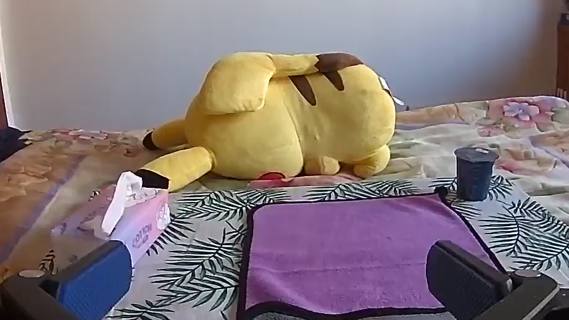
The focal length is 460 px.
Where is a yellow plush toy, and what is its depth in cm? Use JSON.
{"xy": [265, 113], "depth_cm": 77.7}
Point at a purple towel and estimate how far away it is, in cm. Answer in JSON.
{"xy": [334, 275], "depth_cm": 46.3}
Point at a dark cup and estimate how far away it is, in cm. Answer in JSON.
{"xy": [474, 163], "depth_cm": 61.3}
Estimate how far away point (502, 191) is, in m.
0.655
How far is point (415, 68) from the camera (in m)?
1.806
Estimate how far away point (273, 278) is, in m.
0.458
